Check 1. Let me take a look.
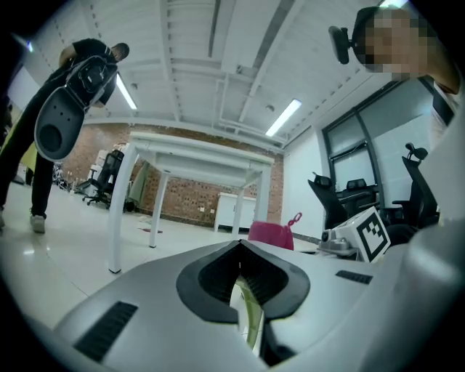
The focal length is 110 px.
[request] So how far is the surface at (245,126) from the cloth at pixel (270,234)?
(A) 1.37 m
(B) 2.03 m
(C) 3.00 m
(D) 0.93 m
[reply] (C)
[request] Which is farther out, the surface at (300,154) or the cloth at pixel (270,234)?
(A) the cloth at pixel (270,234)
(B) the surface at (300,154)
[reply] (B)
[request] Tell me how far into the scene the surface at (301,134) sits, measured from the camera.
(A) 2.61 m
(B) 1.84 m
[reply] (A)
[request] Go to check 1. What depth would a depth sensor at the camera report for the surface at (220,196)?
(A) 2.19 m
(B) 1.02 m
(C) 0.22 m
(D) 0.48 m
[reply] (A)
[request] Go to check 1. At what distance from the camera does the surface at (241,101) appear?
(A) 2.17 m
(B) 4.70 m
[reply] (A)
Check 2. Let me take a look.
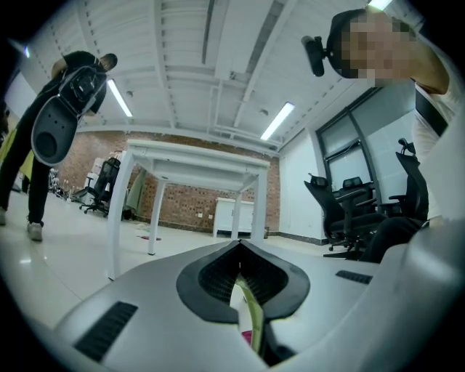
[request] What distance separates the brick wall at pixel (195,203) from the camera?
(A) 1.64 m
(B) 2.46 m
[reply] (B)
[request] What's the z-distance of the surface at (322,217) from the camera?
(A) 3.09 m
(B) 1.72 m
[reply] (B)
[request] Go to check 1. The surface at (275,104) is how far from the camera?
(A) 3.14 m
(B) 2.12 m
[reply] (B)
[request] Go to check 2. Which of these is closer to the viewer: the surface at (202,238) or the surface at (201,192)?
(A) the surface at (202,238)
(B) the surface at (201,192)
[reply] (A)
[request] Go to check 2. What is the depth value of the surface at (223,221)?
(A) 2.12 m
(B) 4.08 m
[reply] (A)
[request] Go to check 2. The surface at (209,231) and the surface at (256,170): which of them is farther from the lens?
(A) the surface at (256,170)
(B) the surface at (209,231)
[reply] (B)
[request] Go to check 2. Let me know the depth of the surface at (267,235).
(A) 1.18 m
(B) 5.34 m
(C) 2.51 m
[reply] (C)
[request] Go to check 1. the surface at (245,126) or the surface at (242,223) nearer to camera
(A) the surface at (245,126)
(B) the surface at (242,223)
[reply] (B)
